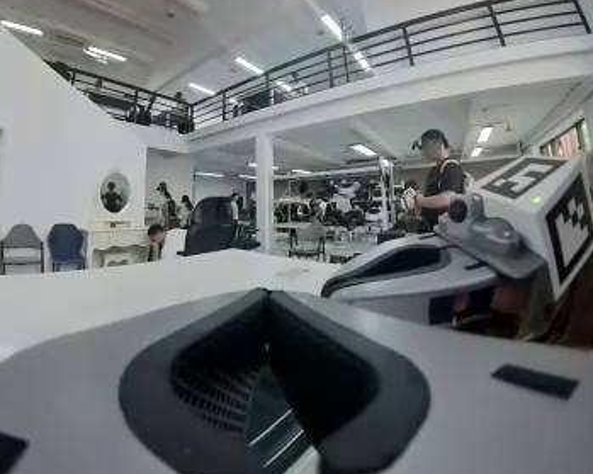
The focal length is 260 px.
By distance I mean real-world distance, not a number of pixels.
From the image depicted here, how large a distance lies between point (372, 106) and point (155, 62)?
6.634m

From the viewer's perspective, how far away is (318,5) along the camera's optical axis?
13.524 feet

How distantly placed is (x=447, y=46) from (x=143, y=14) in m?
6.537

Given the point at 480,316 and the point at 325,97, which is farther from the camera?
the point at 325,97

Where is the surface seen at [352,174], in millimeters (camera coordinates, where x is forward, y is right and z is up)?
(3702, 842, 900)

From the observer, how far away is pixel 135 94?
4321mm

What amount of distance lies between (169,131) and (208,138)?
964 mm

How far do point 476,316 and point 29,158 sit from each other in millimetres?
3801

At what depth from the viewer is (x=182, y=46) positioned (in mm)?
5154

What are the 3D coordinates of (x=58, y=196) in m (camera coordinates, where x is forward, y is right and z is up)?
(2.414, -2.966, 0.336)

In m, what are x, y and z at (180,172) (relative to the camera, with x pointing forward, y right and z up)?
(5.798, -2.863, 1.520)

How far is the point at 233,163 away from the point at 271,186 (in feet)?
8.115

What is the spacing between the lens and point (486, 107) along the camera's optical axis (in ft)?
11.094

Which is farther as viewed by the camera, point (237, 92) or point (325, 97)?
point (237, 92)

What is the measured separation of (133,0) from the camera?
11.256 feet

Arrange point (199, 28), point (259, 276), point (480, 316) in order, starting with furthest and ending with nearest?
point (199, 28) > point (259, 276) > point (480, 316)

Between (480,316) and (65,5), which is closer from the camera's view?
(480,316)

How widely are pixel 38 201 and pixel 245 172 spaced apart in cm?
477.7

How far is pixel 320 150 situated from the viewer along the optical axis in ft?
19.065

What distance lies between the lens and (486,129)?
151.25 inches

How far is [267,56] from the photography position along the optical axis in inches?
225.38

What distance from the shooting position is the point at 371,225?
3568 mm

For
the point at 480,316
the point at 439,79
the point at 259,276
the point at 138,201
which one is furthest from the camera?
the point at 138,201
